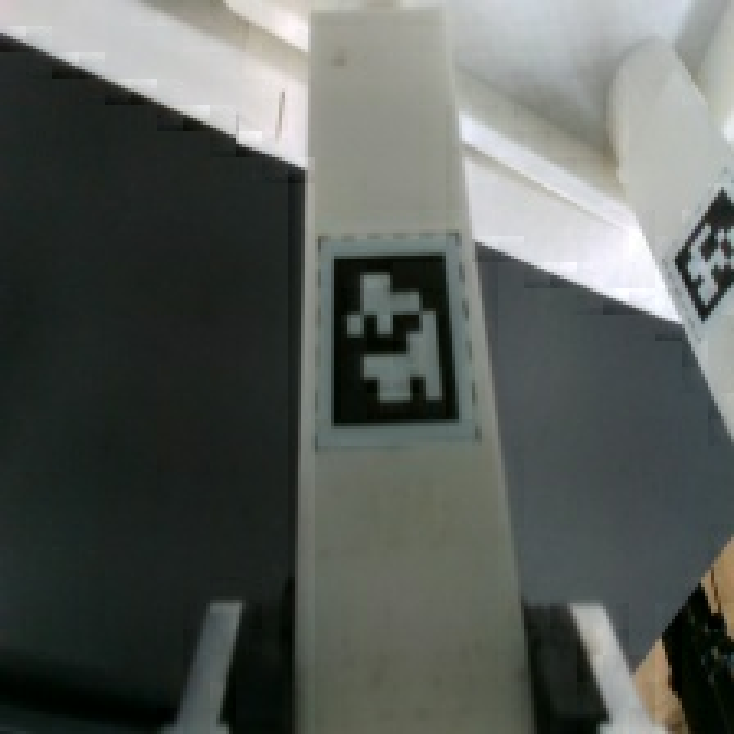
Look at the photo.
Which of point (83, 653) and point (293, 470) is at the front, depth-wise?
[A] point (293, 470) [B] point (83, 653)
[A] point (293, 470)
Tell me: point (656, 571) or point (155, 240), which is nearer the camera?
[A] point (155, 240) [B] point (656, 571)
[A] point (155, 240)
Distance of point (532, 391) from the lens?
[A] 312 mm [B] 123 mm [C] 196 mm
[A] 312 mm
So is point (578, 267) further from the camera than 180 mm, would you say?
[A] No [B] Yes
[B] Yes
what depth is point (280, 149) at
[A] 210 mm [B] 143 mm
[A] 210 mm
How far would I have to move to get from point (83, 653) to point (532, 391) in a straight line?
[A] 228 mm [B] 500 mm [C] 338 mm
[C] 338 mm
